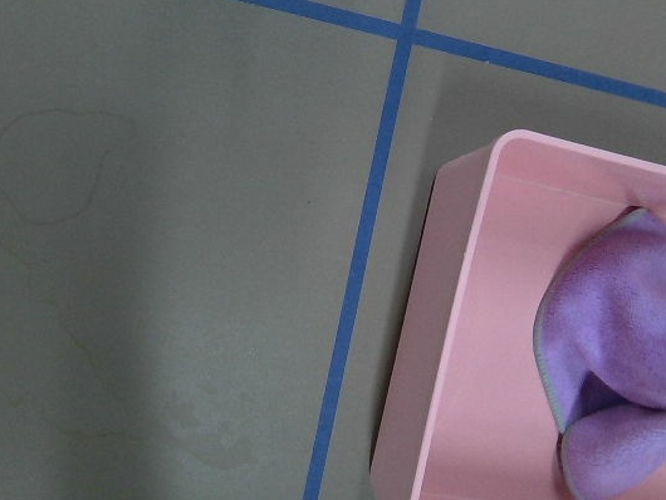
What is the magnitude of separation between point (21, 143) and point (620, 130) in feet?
1.282

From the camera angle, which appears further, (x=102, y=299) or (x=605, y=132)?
(x=605, y=132)

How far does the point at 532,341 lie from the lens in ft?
1.339

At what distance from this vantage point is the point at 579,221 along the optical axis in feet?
1.329

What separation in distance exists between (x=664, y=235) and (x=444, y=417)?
0.196m

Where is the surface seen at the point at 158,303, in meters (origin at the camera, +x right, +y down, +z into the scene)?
(-0.110, 0.034, 0.365)

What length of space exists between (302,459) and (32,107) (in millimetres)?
280

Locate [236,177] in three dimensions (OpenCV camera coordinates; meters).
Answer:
(-0.061, -0.046, 0.365)

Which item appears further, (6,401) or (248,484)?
(248,484)

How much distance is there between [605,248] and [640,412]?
10.9cm

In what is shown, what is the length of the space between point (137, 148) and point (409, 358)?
0.210 m

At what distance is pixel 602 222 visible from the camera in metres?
0.408

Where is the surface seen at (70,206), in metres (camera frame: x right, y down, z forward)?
(-0.160, -0.026, 0.351)

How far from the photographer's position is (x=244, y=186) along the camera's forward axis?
1.203ft

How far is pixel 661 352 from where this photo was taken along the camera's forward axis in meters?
0.350

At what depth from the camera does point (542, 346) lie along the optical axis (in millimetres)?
403

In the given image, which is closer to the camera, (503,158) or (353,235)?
(503,158)

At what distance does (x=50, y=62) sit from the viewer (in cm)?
34.0

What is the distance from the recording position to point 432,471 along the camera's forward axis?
0.405 m

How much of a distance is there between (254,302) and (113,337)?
0.296 feet

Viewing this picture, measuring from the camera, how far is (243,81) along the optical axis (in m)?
0.359
